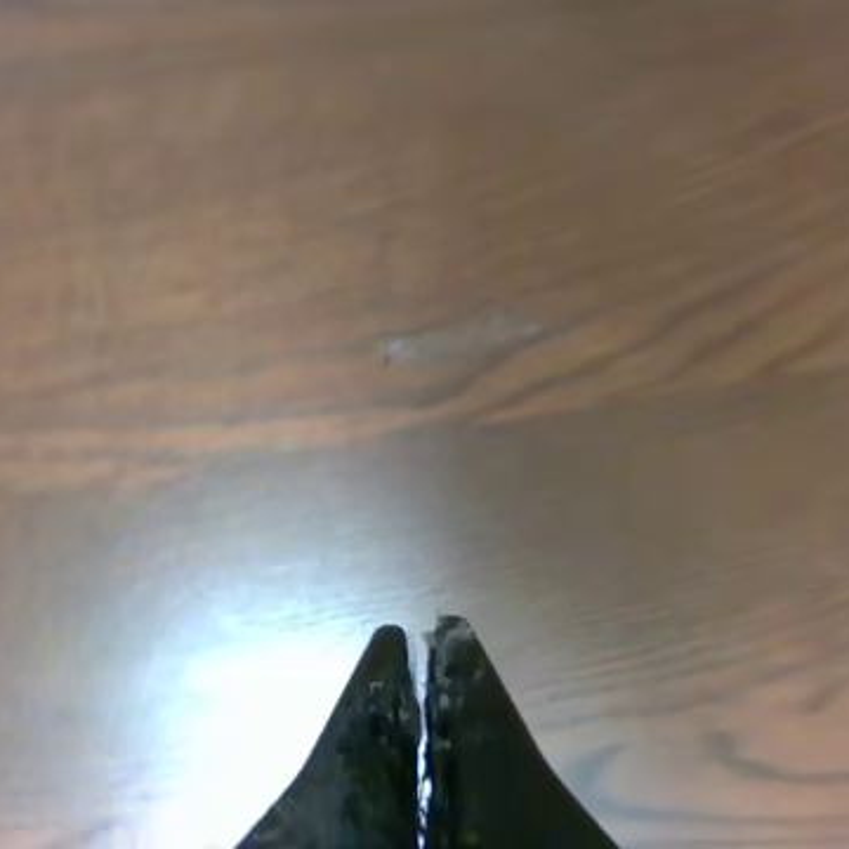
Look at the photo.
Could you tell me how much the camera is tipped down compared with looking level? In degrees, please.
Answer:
Approx. 84°.
